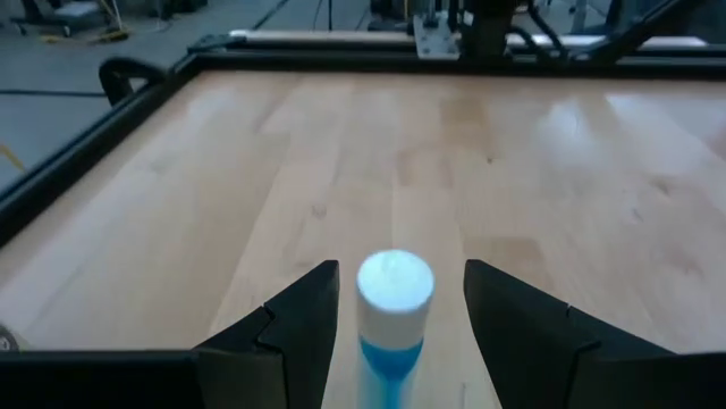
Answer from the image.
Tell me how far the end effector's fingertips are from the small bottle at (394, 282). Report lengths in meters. ~0.005 m
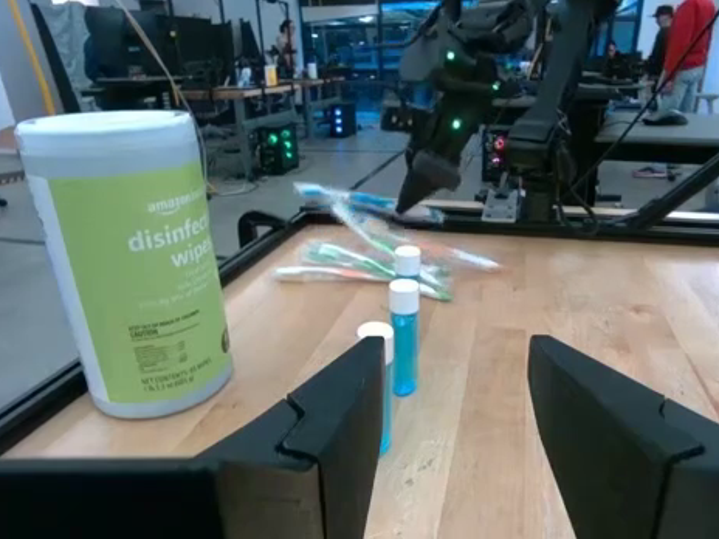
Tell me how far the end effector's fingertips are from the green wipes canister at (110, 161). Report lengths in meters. ~0.292 m
